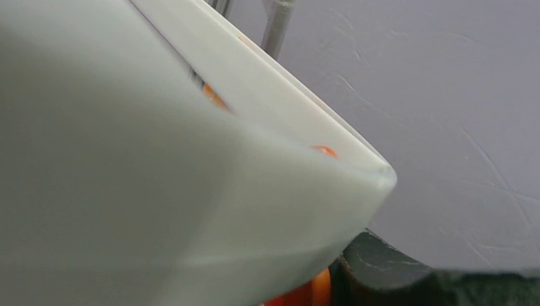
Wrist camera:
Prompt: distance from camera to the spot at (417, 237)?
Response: ~61.7 cm

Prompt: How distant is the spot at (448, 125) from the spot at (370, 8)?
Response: ~19.3 cm

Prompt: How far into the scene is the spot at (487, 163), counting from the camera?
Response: ~53.4 cm

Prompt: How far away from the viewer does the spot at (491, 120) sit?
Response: ~51.8 cm

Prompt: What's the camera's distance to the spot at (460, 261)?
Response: ~58.7 cm

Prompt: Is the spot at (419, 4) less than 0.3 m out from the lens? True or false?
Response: false

